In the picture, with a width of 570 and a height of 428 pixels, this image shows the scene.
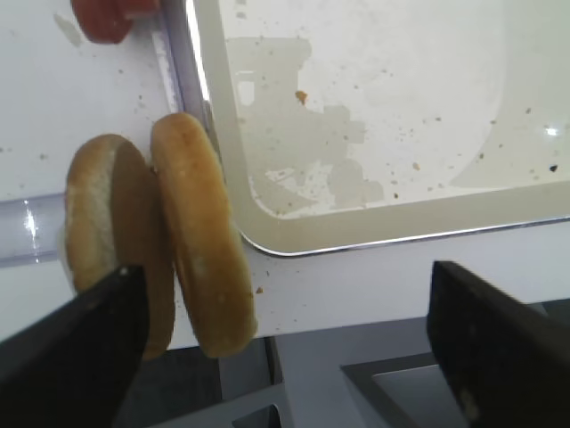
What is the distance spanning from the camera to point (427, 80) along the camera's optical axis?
8.16 inches

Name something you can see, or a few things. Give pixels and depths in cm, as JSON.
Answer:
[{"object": "tray", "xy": [374, 223], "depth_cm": 21.5}]

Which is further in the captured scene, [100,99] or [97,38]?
[100,99]

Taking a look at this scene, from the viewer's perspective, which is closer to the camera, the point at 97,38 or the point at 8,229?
the point at 97,38

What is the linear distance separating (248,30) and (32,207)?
139 millimetres

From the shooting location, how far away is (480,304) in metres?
0.093

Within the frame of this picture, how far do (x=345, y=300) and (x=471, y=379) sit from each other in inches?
5.81

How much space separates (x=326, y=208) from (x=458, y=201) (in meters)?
0.067

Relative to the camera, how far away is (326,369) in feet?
1.555

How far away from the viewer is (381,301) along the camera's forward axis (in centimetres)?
24.5

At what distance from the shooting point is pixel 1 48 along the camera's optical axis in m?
0.199

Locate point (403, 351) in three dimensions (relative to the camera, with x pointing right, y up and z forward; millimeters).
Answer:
(127, -170, 473)

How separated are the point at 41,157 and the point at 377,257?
0.178 metres

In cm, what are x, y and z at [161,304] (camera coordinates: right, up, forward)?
(-4.7, -4.2, 16.6)

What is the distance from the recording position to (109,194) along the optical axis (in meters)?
0.142

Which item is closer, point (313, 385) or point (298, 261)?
point (298, 261)

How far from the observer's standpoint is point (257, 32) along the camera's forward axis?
19.9 centimetres

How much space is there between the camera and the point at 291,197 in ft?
0.729
